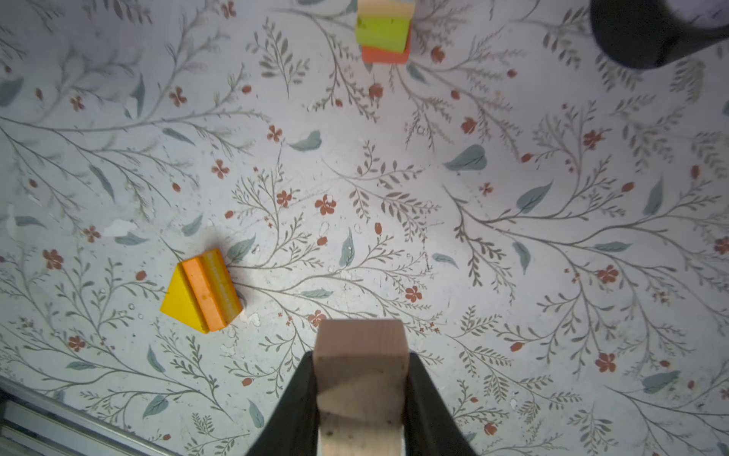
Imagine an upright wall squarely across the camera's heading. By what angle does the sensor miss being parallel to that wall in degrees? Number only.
80
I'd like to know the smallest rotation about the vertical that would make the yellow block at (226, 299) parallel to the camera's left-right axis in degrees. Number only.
71
